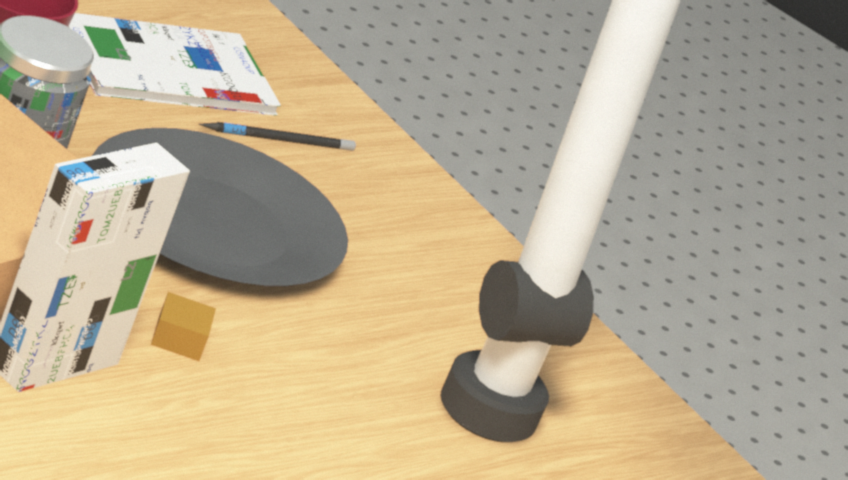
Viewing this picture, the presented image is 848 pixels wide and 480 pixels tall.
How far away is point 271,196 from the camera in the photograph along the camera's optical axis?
8.349 ft

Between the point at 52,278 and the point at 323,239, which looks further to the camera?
the point at 323,239

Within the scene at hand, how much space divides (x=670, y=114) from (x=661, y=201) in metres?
0.295

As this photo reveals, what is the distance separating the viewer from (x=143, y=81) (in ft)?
8.615

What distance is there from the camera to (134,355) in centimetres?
229.4

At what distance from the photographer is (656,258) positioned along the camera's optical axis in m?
4.430

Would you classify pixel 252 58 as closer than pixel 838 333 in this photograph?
Yes

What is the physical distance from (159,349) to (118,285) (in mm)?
113

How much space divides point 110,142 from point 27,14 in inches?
5.07

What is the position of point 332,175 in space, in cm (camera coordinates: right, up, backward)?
(-7.7, 5.5, -262.7)

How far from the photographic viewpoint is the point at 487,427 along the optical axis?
2.357 m

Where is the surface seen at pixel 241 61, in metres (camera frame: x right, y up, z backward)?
(-0.160, 0.156, -2.718)

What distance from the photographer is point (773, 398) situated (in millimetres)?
4212

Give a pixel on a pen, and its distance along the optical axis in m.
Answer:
(281,135), 2.639 m

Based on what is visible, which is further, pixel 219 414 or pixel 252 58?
pixel 252 58

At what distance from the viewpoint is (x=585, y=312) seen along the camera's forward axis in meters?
2.333

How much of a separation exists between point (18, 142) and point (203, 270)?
18.0cm

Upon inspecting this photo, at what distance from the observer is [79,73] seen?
2381 millimetres

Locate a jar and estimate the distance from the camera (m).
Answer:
[45,72], 2.365 m
